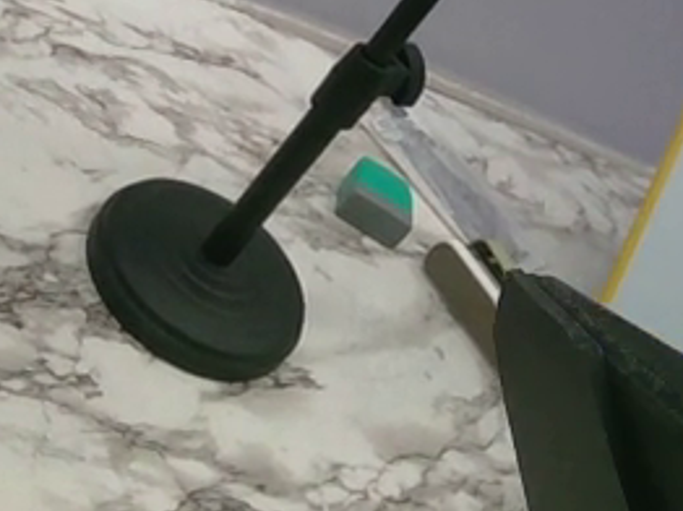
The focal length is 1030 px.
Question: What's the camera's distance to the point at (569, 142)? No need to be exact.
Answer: 0.93 meters.

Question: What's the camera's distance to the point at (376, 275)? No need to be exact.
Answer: 0.59 meters.

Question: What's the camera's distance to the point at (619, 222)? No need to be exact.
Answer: 0.87 meters.

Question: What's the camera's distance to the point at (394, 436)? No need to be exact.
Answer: 0.51 meters.

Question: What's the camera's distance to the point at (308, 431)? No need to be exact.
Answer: 0.47 meters.

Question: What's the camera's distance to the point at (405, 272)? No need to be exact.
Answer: 0.61 meters.

